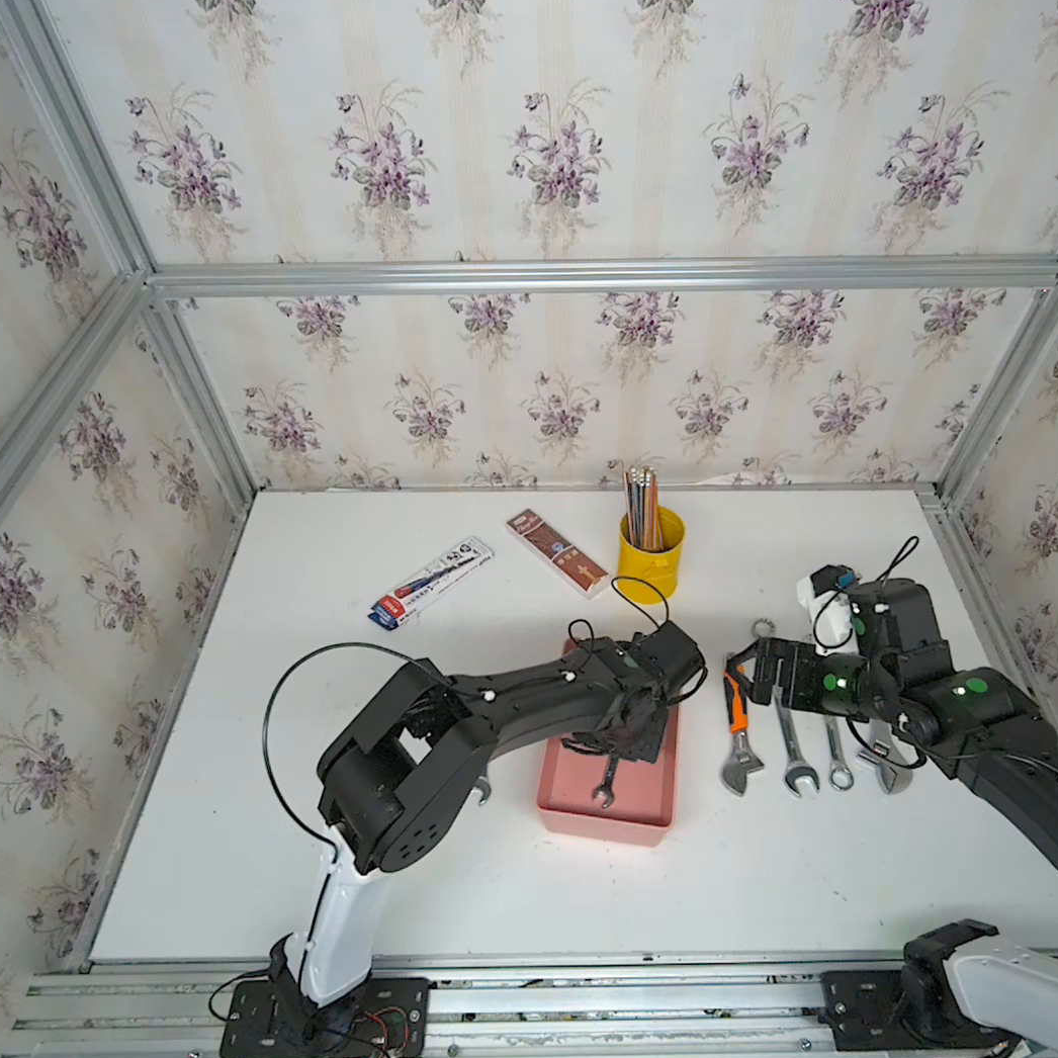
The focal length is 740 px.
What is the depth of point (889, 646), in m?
0.627
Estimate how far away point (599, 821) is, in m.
0.812
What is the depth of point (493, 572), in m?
1.126
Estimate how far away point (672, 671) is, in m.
0.767
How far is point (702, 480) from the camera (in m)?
1.262
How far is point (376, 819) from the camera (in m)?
0.509
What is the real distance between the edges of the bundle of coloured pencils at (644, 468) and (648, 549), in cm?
11.6
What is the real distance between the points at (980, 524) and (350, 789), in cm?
109.8
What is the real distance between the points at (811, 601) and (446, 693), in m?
0.397
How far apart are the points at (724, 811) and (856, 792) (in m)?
0.167
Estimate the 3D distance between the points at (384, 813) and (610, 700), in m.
0.222
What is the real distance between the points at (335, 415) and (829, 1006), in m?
1.009
